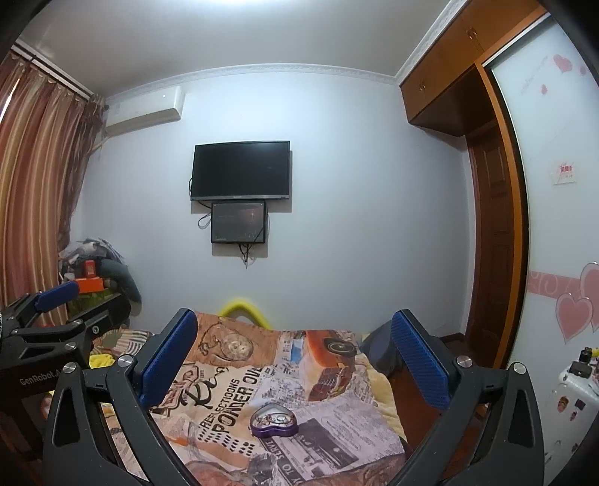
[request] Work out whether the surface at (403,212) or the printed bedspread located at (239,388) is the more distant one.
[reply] surface at (403,212)
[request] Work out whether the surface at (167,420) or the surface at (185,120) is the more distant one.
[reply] surface at (185,120)
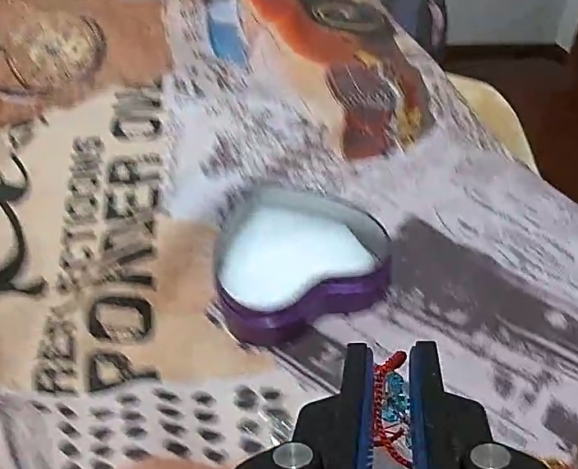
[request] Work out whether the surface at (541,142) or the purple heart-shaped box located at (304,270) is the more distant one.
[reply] surface at (541,142)
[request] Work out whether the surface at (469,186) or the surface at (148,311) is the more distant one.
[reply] surface at (469,186)
